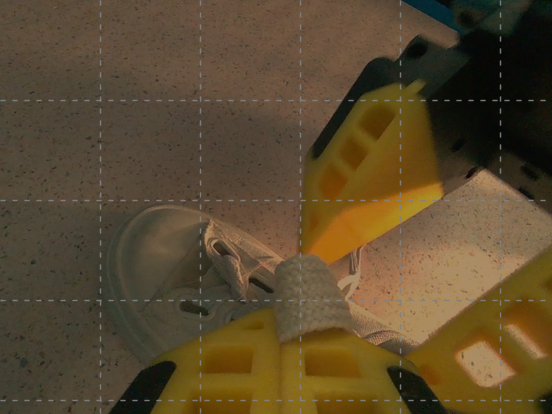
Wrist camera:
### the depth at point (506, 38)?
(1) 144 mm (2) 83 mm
(2)

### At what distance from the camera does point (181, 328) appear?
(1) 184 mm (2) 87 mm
(1)

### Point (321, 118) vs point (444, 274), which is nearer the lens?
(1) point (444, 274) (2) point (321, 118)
(1)

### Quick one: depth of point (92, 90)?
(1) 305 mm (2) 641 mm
(1)

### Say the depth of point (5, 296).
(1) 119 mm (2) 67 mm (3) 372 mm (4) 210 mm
(4)

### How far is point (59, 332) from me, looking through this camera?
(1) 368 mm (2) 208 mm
(2)

